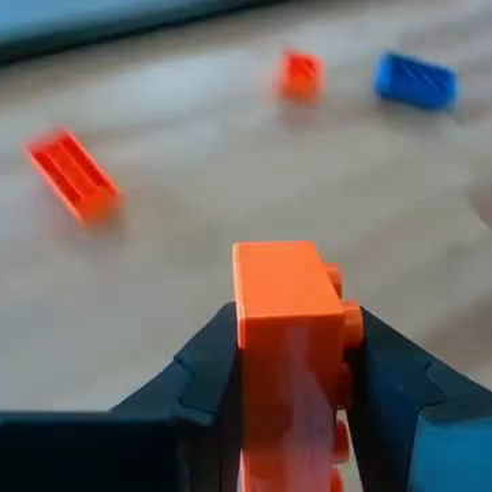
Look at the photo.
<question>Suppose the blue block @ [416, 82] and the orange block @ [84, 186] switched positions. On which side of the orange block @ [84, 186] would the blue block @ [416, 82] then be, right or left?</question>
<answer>left</answer>
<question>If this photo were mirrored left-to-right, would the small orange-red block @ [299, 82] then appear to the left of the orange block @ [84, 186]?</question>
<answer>yes</answer>
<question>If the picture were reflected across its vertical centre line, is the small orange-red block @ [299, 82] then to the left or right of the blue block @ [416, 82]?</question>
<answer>right</answer>
